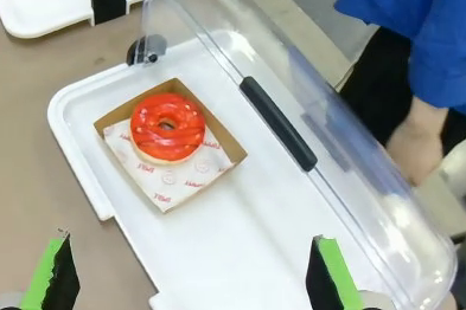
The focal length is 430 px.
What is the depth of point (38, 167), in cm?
50.1
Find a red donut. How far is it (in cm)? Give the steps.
Position in the image: (167, 126)
Opposite edges: (131, 128), (204, 128)
Span in the image = 204 - 131 = 73 px
Real span: about 8.8 cm
Depth = focal length * real span / span in the image = 430 * 8.8 / 73 = 51.8 cm
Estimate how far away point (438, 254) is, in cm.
31.6
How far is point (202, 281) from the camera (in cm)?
44.6
